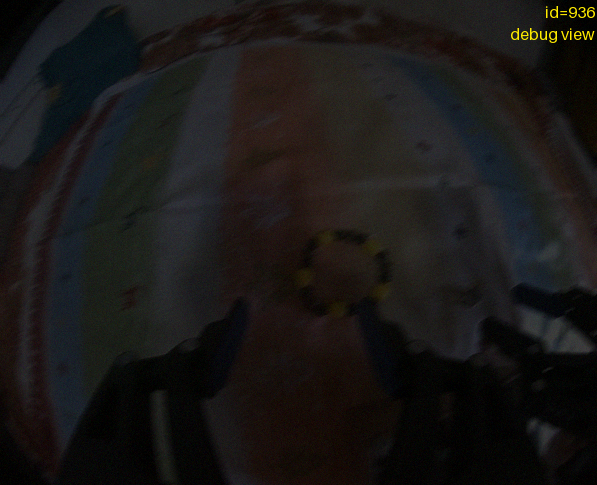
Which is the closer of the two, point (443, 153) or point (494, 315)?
point (494, 315)

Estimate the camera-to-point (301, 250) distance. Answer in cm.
19.0

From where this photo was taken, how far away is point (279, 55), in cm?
32.3

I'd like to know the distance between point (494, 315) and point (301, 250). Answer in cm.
20.5

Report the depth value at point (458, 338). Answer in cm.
16.0

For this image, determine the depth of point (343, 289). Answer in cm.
17.8

